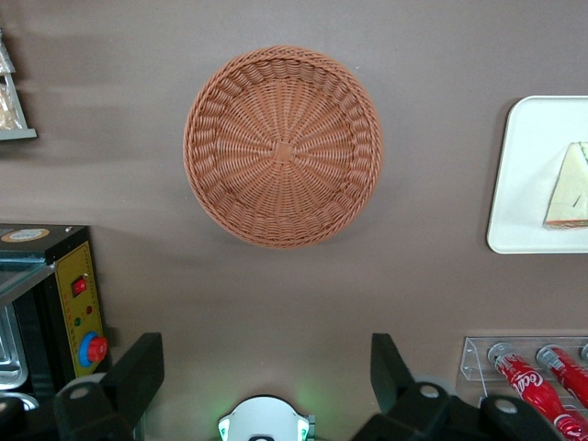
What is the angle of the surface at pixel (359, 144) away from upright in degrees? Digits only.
37

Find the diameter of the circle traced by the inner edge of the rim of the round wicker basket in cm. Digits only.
27.5

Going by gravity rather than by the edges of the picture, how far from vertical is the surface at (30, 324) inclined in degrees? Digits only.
80

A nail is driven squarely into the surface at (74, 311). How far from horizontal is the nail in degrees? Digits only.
0

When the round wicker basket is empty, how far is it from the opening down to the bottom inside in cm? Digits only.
4.4

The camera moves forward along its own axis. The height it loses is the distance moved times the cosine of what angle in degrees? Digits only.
18

